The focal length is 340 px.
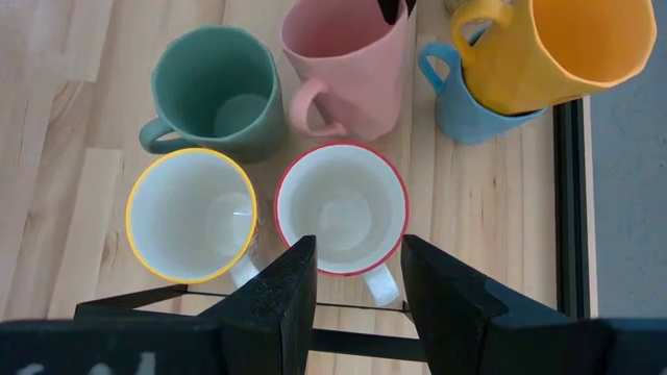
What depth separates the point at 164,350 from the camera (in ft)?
0.117

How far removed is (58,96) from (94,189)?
122 mm

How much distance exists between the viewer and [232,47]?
26.6 cm

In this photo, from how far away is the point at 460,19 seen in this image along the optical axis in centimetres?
22.9

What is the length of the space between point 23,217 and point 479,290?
467 mm

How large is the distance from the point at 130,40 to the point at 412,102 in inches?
13.28

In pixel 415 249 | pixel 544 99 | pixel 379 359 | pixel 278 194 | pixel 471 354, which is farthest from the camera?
pixel 379 359

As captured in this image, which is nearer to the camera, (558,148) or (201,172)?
(201,172)

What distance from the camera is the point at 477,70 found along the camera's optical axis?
26.6 centimetres

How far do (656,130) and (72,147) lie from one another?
1.754 metres

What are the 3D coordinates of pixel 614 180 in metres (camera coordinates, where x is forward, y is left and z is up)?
(1.224, -1.036, 0.029)

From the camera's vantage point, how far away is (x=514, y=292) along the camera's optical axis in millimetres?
69

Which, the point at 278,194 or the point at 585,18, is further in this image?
the point at 585,18

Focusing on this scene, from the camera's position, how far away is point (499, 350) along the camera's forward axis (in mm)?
56

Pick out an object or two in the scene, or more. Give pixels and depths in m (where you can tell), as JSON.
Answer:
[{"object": "orange mug", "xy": [552, 47]}, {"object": "green mug", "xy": [216, 92], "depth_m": 0.313}, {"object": "red-rimmed white mug", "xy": [341, 209], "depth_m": 0.313}, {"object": "yellow-rimmed white mug", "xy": [193, 215], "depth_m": 0.277}, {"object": "blue mug", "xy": [459, 104], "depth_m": 0.303}]

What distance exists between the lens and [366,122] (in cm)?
27.9

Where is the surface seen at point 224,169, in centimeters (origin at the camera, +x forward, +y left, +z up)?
(23.7, 7.4, 1.3)

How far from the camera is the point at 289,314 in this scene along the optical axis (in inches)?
2.52
